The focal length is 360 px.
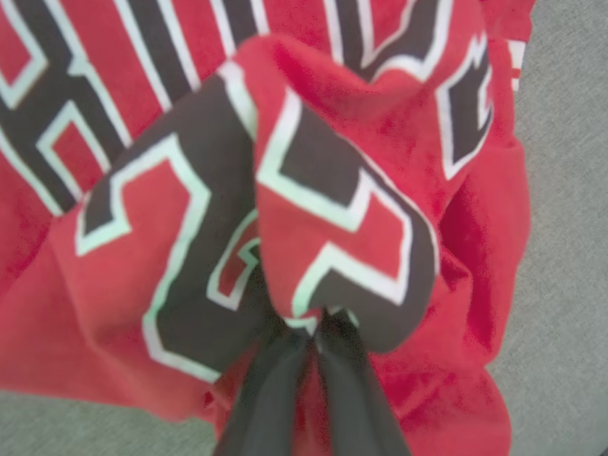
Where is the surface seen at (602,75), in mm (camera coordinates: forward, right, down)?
(153, 135, -69)

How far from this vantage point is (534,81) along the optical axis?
14.8 centimetres

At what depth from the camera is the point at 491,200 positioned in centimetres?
12.3

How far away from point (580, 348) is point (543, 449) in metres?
0.053

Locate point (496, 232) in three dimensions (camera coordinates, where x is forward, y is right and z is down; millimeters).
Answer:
(125, 69, 2)

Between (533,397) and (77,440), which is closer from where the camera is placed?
(77,440)

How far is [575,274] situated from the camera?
0.152 meters

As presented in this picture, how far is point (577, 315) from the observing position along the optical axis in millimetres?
153

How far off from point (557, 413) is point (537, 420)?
0.036 feet

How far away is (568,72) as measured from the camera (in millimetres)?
151

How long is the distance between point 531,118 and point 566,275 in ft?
0.231

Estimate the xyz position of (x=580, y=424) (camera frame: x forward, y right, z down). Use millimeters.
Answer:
(163, 134, 96)

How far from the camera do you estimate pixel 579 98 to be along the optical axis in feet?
0.497

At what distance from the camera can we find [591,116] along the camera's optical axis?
0.500ft

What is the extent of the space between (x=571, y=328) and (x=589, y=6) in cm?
14.6

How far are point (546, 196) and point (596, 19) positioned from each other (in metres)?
0.086

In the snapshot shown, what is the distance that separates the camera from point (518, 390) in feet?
0.500

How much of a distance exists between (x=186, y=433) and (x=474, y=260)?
0.417 ft

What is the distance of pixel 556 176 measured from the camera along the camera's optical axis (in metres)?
0.150
